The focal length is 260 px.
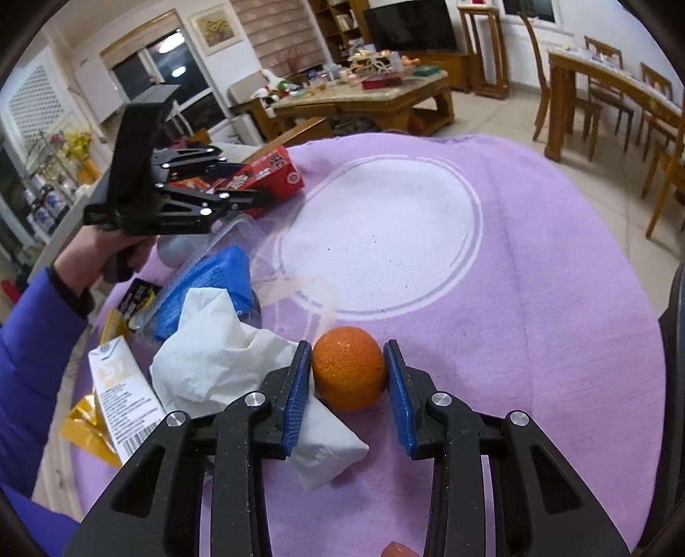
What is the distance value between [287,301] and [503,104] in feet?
9.319

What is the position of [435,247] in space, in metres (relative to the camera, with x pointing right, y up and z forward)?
(0.062, 0.026, 0.171)

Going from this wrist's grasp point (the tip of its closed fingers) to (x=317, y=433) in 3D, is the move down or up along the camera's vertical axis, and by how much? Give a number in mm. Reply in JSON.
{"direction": "down", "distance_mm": 21}

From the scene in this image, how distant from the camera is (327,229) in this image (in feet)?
0.715

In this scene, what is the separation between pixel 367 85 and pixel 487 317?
69.32 inches

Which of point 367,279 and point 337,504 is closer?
point 337,504

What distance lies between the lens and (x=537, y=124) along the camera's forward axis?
4.171 ft

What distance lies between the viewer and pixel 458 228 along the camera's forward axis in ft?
0.564

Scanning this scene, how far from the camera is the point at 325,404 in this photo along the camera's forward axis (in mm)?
113

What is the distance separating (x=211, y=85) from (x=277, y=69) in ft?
2.927

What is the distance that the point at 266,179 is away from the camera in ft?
0.677

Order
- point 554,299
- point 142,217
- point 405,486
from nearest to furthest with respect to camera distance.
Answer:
point 405,486 → point 554,299 → point 142,217

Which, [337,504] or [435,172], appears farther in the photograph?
[435,172]

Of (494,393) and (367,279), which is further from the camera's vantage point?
(367,279)

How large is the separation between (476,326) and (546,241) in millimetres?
82

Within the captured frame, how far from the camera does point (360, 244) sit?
19.7cm

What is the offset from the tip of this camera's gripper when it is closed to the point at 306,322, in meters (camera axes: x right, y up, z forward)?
(-0.026, 0.013, 0.044)

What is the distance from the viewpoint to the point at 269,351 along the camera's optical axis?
11.5 centimetres

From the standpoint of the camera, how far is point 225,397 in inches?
4.02

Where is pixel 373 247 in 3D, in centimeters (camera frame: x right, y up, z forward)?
(2.2, 2.8, 19.1)

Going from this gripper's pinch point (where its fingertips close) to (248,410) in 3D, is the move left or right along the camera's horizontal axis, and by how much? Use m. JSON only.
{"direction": "left", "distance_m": 0.030}

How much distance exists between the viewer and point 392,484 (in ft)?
0.330

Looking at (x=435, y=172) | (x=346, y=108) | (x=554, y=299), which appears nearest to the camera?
(x=554, y=299)

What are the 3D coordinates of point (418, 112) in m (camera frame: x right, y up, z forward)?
(0.571, 1.324, 1.643)

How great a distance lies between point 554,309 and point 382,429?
11.6 centimetres

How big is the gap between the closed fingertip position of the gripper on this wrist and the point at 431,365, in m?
0.046

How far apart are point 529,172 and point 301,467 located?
0.914ft
